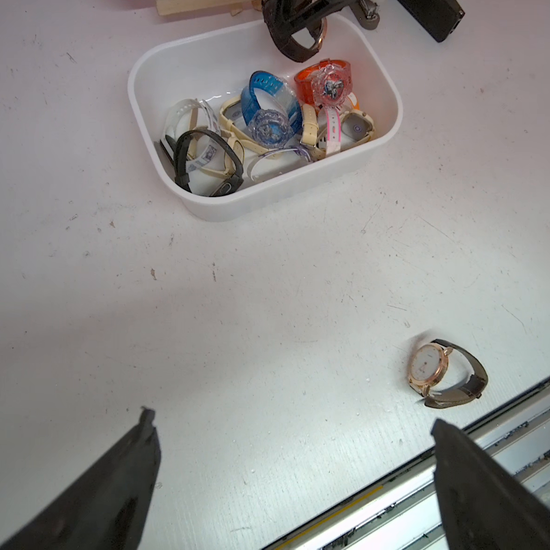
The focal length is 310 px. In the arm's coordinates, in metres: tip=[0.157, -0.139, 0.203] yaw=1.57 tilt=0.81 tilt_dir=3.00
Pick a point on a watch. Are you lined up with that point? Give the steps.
Watch: at (428, 364)
Going straight down, the gripper lands at: (260, 401)
Offset right in the image ~ 0.150 m
Offset up in the image ~ 0.029 m
Image right, in the arm's axes = (cos(yaw), sin(yaw)) = (cos(1.57), sin(1.57)) = (0.001, 1.000)
Image up, in the arm's axes = (-sin(yaw), cos(yaw)) = (-1.000, 0.001)
Move = offset right * image right + offset up * image up = 0.150 * (0.001, 1.000) + 0.029 * (-1.000, 0.001) = (-0.029, 0.150) m
Goal = tip + move = (0.157, -0.139) + (-0.029, 0.150) = (0.128, 0.011) m
Distance to move = sqrt((-0.029)**2 + 0.150**2) = 0.153 m
Lined up (within 0.02 m)? 0.153 >= 0.02, so no
